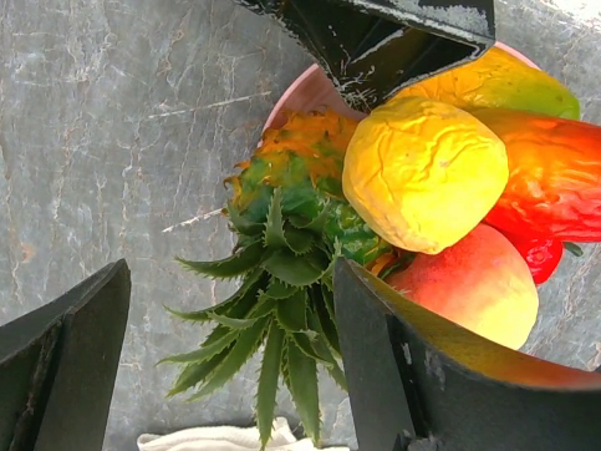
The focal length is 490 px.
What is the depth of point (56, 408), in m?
0.087
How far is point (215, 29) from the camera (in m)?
0.327
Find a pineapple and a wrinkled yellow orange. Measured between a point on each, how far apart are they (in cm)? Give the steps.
Pineapple: at (294, 222), depth: about 23.1 cm
Wrinkled yellow orange: at (426, 168), depth: about 17.1 cm
Difference across the image: about 4.4 cm
Depth difference = 23.1 - 17.1 = 6.0 cm
Straight-line distance = sqrt(difference across the image^2 + depth difference^2) = sqrt(4.4^2 + 6.0^2) = 7.4 cm
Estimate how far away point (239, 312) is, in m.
0.209
